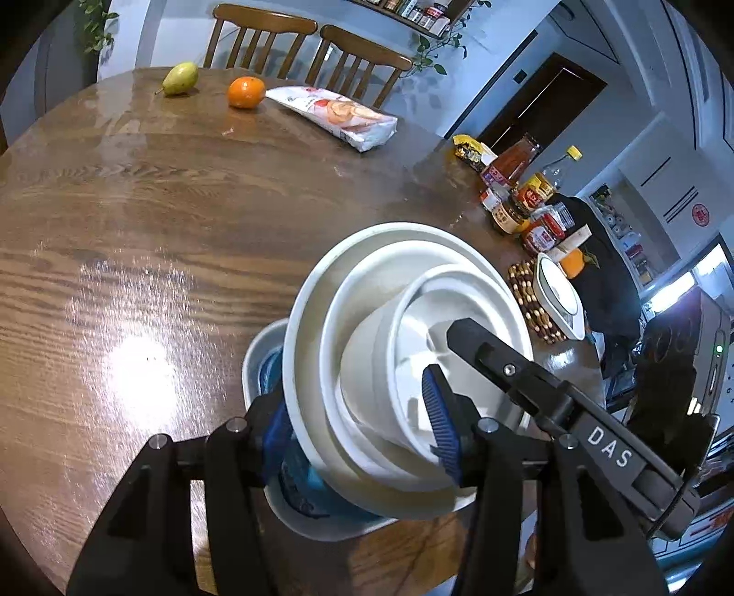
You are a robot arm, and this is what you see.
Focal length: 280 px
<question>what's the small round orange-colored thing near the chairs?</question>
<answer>it looks like an orange or a similar citrus fruit.</answer>
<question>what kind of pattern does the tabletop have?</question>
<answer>brown wood grain</answer>
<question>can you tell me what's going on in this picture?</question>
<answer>a black robotic gripper is over a stack of pale bowls and a cup on a shiny wooden table, with fruit, a snack package, condiments and chairs further back.</answer>
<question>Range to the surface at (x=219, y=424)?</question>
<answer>146 millimetres</answer>
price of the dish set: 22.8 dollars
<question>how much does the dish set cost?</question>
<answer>22.8 dollars</answer>
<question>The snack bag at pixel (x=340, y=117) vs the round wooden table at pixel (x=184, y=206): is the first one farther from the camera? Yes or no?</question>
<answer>yes</answer>
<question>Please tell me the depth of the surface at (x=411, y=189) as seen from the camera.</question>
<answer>410 millimetres</answer>
